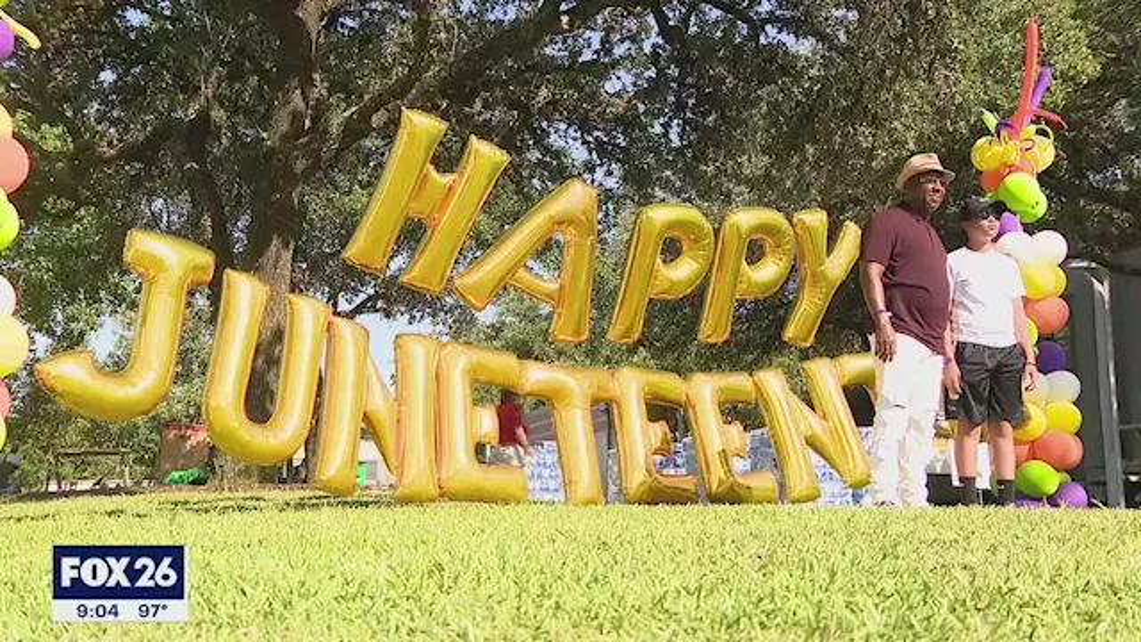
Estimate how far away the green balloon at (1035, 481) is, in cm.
677.0
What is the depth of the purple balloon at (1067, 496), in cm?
686.9
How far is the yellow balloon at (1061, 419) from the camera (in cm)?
699.2
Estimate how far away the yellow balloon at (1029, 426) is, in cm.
683.6
